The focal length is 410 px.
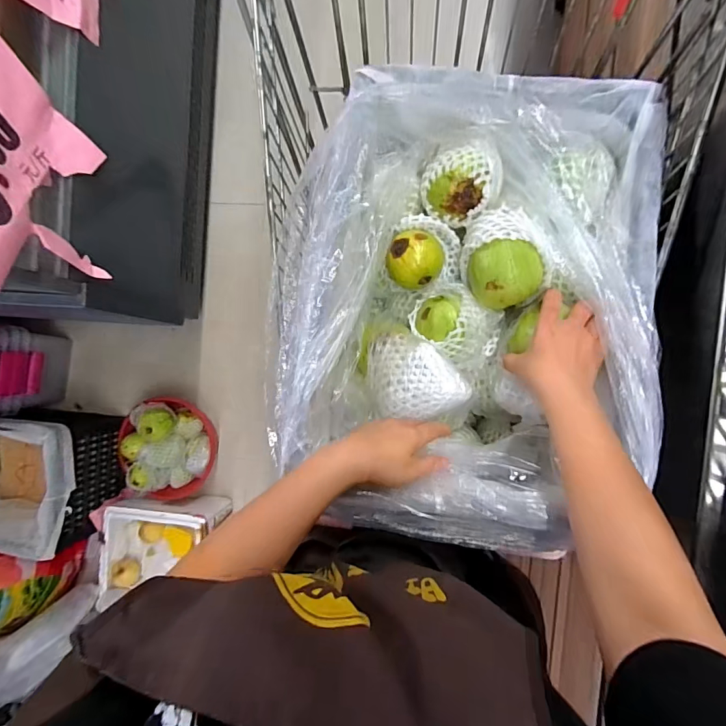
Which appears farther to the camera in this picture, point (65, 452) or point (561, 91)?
point (65, 452)

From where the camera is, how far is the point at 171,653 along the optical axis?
224 millimetres

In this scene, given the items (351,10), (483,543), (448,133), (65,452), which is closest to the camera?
(483,543)

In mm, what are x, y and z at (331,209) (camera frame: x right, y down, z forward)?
(-36, -168, 460)

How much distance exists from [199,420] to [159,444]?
129mm

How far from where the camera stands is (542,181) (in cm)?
49.8

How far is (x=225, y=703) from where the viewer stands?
0.20 metres

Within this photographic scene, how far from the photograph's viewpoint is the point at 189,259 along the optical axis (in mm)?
1160

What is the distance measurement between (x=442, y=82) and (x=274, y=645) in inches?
21.56

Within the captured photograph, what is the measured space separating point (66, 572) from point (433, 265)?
1.50 meters

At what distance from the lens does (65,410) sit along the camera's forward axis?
4.407 feet

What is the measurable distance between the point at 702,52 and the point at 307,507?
59.5cm

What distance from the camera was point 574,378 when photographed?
409 mm

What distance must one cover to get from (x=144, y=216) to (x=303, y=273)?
0.73 metres

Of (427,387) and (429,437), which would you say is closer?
(429,437)

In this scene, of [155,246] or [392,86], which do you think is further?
[155,246]

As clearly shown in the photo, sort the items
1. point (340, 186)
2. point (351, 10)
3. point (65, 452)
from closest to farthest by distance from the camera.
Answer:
1. point (340, 186)
2. point (351, 10)
3. point (65, 452)

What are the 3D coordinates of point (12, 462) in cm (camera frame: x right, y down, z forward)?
(-123.8, 35.1, 141.2)

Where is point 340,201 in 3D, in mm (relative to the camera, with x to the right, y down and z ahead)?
(-26, -176, 459)

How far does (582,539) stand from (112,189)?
1.05 m

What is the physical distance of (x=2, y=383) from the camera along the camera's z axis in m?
1.11

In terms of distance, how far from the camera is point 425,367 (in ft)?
1.61

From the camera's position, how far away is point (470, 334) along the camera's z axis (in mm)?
497
